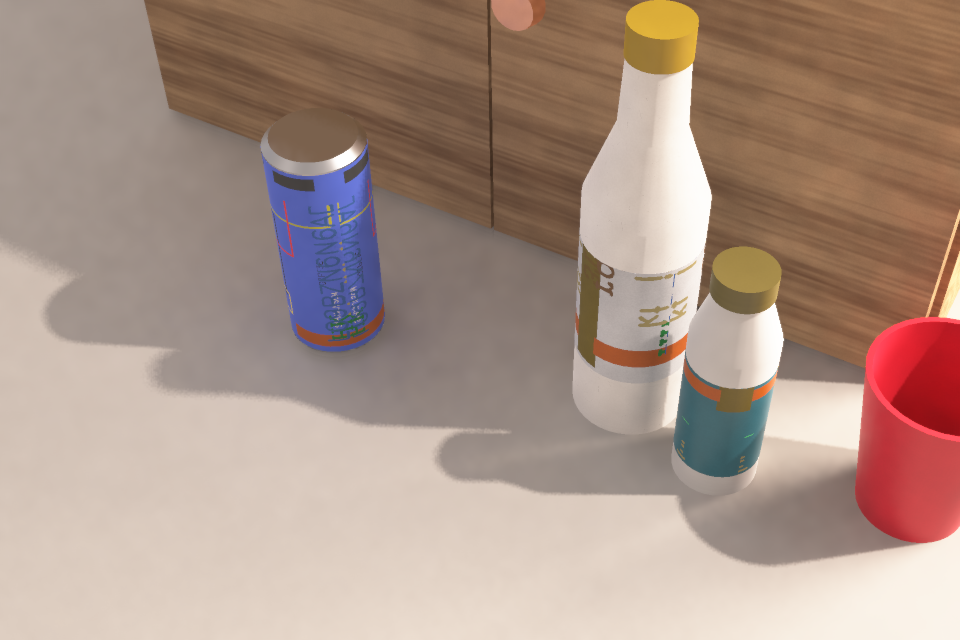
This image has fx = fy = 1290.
Tell me the distance from the viewpoint to the bottle at pixel (729, 374). A rough figure will do. Tell me briefly. Close to 59 cm.
Estimate the true distance between the cup at pixel (902, 450) and the can at pixel (325, 227). A rough figure will do. Tell me briefly. Roughly 30 cm.
Which of these two is further from the camera: the cup at pixel (902, 450), the surface at (855, 372)? Answer in a sentence. The surface at (855, 372) is the farther one.
What distance is the surface at (722, 32) from the camera at? A rough figure will do. Tell me briefly. Estimated at 62 cm.
What's the depth of the can at pixel (325, 227) in this frame? A rough figure will do. Tell me briefly. Estimated at 65 cm.
